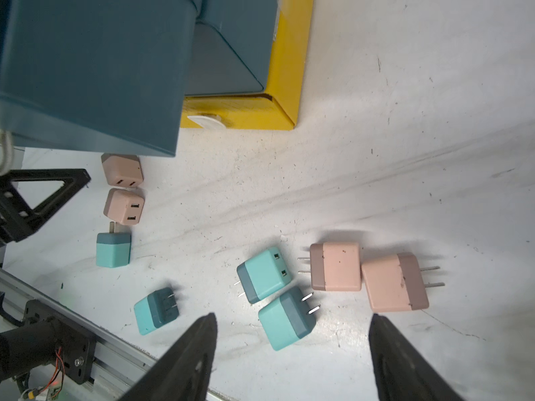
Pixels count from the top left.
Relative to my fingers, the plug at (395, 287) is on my right.
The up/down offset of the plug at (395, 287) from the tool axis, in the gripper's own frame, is 2in down.
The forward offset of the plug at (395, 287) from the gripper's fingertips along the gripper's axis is 3in.
